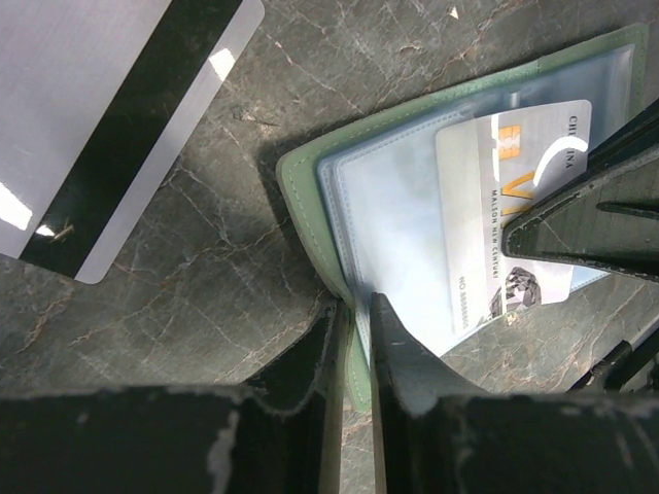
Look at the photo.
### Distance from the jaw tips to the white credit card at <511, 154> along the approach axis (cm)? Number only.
4.3

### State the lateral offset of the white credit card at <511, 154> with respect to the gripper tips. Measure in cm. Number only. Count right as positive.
+5.4

